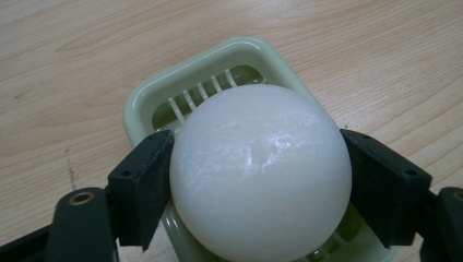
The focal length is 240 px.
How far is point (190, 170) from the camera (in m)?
0.074
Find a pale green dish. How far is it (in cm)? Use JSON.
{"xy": [244, 62], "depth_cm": 13.1}
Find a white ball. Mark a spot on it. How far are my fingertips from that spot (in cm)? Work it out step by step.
Where the fingertips would meet: pixel (251, 146), depth: about 11.4 cm
White ball: pixel (261, 163), depth: about 7.0 cm
Ahead = object depth - fingertip depth = 7.0 - 11.4 = -4.4 cm
Right of the fingertips: about -0.1 cm
Down from the fingertips: about 0.2 cm
Straight-line distance = sqrt(ahead^2 + right^2 + down^2) = sqrt((-4.4)^2 + (-0.1)^2 + 0.2^2) = 4.4 cm
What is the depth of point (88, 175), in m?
0.137
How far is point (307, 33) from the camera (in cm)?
16.6
